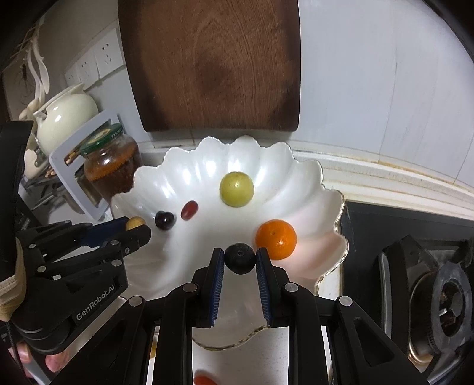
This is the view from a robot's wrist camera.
Input: If the gripper picked up the white scalloped bowl at (290,191), would it bring it closer to the camera or farther from the camera to place it at the blueberry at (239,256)?
Output: closer
Input: Is the blueberry narrower than a width of 5.4 cm?
Output: Yes
Input: Hey, in this wrist-cam shot, is the blueberry down or up from the white scalloped bowl at (290,191)?
Output: down
